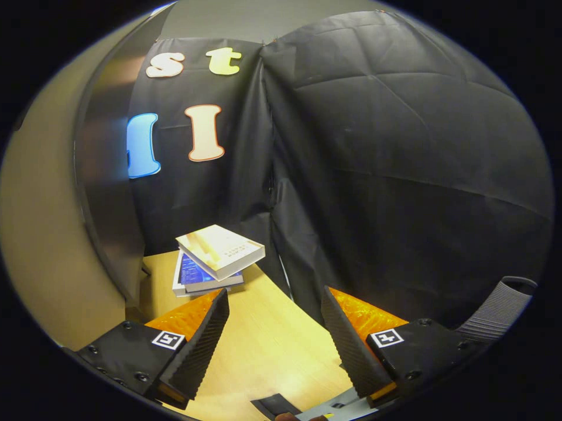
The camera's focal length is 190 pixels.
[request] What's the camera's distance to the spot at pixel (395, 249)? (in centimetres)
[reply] Somewhere near 45.6 cm.
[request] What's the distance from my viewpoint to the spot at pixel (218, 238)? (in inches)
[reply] It's roughly 22.2 in from the lens.
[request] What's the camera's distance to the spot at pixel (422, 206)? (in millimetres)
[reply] It's about 373 mm away.
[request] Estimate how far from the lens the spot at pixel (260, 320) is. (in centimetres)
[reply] Looks like 37.9 cm.
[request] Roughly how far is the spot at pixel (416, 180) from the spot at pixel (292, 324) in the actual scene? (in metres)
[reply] I get 0.498 m.
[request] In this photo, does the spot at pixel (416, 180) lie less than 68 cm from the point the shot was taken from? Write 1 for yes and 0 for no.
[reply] 1
